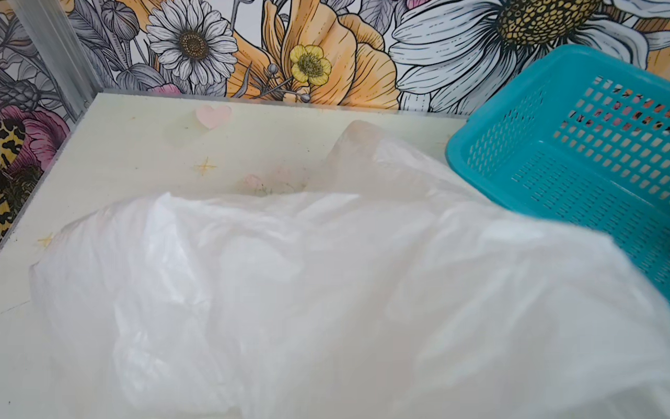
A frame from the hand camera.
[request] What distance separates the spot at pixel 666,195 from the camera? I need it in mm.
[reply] around 448 mm
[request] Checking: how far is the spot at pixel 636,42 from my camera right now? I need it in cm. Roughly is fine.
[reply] around 48 cm
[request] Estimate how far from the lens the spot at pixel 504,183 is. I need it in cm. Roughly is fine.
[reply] around 47 cm
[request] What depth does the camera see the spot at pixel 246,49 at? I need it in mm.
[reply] around 502 mm
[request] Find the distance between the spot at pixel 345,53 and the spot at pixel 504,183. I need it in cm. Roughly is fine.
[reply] around 26 cm
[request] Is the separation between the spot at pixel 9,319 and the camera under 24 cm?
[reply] no
